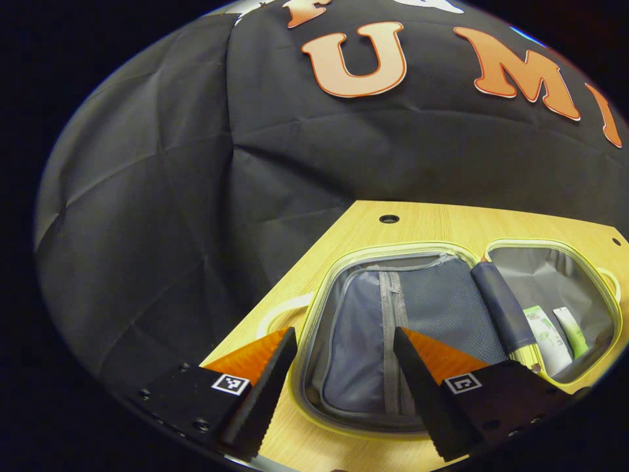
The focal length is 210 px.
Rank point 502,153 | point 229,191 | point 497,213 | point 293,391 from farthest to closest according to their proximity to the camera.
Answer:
point 229,191, point 497,213, point 502,153, point 293,391

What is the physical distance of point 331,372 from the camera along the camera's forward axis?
0.179 metres

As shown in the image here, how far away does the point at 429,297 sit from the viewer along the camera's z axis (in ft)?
0.788

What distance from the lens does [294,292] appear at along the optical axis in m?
0.353

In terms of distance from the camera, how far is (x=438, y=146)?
46.1 centimetres

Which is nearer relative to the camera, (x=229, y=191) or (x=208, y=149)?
(x=208, y=149)

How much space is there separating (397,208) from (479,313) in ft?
1.607

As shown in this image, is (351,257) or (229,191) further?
(229,191)

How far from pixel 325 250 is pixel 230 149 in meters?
0.631

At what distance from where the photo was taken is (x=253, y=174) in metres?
0.777

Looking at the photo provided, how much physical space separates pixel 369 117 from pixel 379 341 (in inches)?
24.11

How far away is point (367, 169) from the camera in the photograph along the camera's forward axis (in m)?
0.623

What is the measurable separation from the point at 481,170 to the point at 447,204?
6.91 inches

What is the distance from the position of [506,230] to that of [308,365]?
0.576 metres

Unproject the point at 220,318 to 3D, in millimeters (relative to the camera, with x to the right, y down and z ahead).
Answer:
(-462, 435, 857)

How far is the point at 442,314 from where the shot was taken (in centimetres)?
20.7

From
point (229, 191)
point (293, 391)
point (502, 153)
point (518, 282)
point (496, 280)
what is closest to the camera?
point (293, 391)

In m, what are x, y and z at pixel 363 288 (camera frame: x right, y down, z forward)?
(0.072, 0.089, 0.296)

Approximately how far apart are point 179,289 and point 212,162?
54.9 centimetres

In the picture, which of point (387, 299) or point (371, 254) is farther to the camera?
point (371, 254)

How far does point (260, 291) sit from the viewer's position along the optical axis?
1044 millimetres

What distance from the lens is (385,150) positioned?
0.553m

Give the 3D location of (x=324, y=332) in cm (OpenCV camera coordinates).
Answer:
(0.8, 13.0, 22.6)
